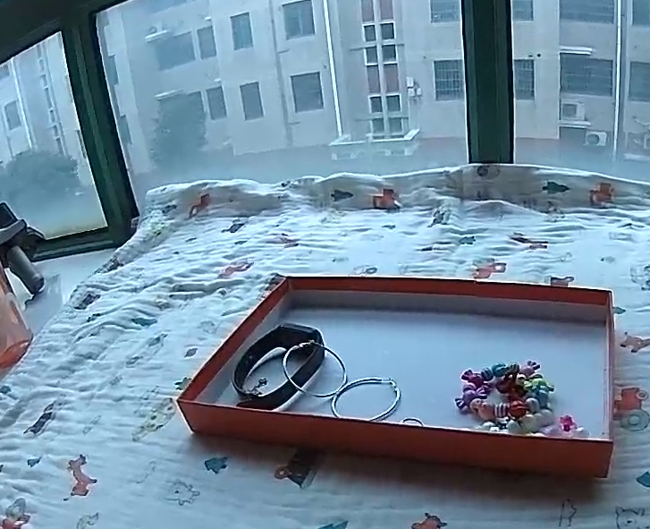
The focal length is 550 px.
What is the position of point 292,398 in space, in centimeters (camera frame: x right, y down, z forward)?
(-2.5, 9.9, 40.6)

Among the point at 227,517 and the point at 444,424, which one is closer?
the point at 227,517

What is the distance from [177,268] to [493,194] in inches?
15.80

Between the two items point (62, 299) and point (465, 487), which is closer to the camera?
point (465, 487)

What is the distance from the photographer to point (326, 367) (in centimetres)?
43.3

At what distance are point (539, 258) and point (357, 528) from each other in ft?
1.182

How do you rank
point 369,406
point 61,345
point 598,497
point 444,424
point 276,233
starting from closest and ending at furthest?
point 598,497, point 444,424, point 369,406, point 61,345, point 276,233

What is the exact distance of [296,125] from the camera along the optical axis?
781mm

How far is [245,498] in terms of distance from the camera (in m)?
0.325

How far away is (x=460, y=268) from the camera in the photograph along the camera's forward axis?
0.544 metres

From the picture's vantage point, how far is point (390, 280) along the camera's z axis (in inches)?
19.50

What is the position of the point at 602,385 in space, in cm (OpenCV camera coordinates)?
(19.5, 8.1, 34.6)

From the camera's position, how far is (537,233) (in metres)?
0.585

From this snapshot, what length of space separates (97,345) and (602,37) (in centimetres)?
67.8

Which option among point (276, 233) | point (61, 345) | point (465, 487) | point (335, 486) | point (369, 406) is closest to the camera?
point (465, 487)

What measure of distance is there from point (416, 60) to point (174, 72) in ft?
1.201

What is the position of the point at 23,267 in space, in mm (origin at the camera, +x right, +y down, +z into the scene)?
(-512, -29, 835)

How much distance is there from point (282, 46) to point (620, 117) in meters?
0.457

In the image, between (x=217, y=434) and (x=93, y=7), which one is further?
(x=93, y=7)

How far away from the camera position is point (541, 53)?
0.621m

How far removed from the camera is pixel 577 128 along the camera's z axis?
2.115 ft

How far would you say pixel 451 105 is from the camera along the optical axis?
69.5cm

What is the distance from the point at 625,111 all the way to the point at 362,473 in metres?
0.566
